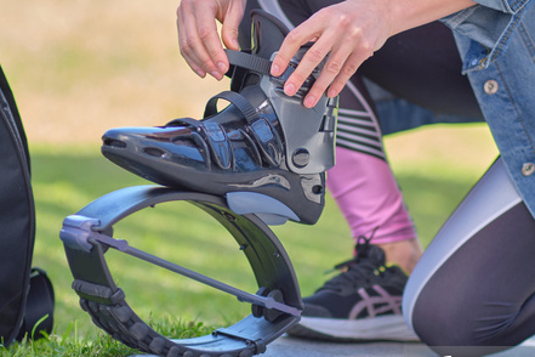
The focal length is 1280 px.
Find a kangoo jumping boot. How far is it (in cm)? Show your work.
Position in the image: (244, 140)
Edge pixels: (103, 154), (334, 125)
Apparent span = sqrt((334 - 103)**2 + (154 - 125)**2) = 233 px
Actual span ~ 31.0 cm
Depth = focal length * actual span / apparent span = 1280 * 31.0 / 233 = 170.3 cm
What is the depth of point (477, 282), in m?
1.903
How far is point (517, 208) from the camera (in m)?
1.906
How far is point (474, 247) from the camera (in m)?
1.916
